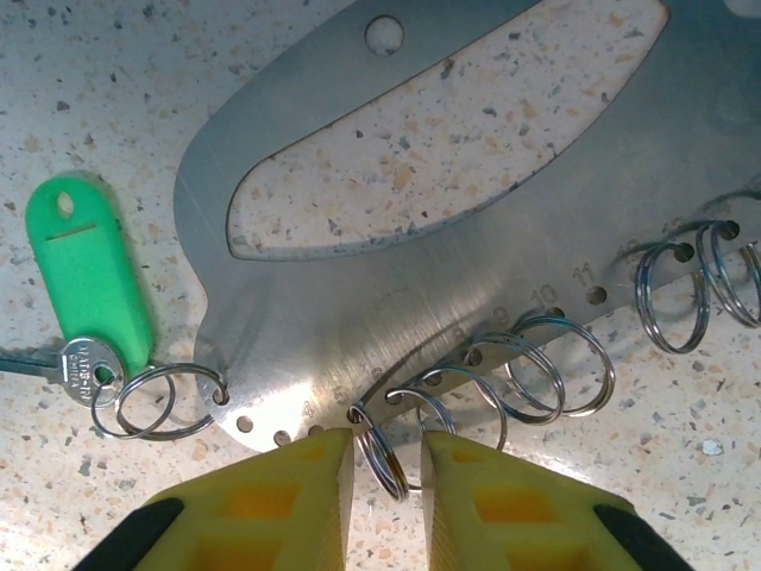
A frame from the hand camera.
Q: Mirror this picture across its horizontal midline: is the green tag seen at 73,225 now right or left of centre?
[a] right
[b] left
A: b
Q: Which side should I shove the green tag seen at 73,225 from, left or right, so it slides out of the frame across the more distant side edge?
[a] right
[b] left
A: b
